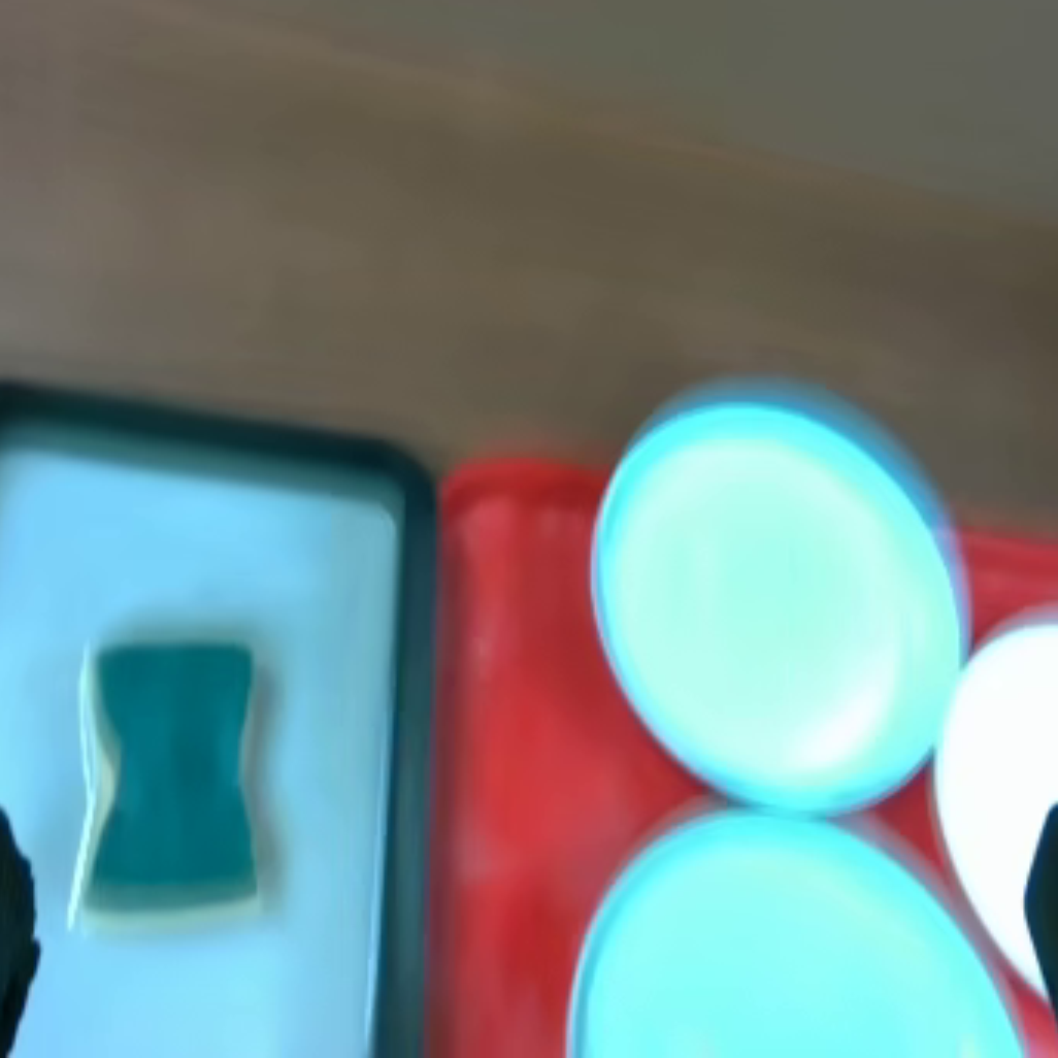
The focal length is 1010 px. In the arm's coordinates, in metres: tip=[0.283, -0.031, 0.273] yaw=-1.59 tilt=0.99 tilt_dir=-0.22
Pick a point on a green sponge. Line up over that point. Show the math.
Green sponge: pixel (168, 691)
Spot straight below the gripper: (269, 991)
Gap right in the picture ≈ -0.048 m
Gap up in the picture ≈ 0.089 m
Picture right, in the arm's axes = (cos(yaw), sin(yaw)) = (cos(-1.59), sin(-1.59)) = (-0.019, -1.000)
Picture up, in the arm's axes = (-sin(yaw), cos(yaw)) = (1.000, -0.019)
Move = gap right × picture right + gap up × picture up = -0.048 × (-0.019, -1.000) + 0.089 × (1.000, -0.019) = (0.090, 0.046) m
New position = tip + move = (0.283, -0.031) + (0.090, 0.046) = (0.373, 0.015) m
Distance to move = √(0.090² + 0.046²) = 0.101 m
Lined up to begin with (within 0.02 m)? 0.101 ≥ 0.02, so no
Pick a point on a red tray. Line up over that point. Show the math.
Red tray: pixel (561, 784)
Spot straight below the gripper: (269, 991)
Gap right in the picture ≈ 0.104 m
Gap up in the picture ≈ 0.077 m
Picture right, in the arm's axes = (cos(yaw), sin(yaw)) = (cos(-1.59), sin(-1.59)) = (-0.019, -1.000)
Picture up, in the arm's axes = (-sin(yaw), cos(yaw)) = (1.000, -0.019)
Move = gap right × picture right + gap up × picture up = 0.104 × (-0.019, -1.000) + 0.077 × (1.000, -0.019) = (0.075, -0.105) m
New position = tip + move = (0.283, -0.031) + (0.075, -0.105) = (0.358, -0.136) m
Distance to move = √(0.075² + (-0.105)²) = 0.129 m
Lined up to begin with (within 0.02 m)? 0.129 ≥ 0.02, so no
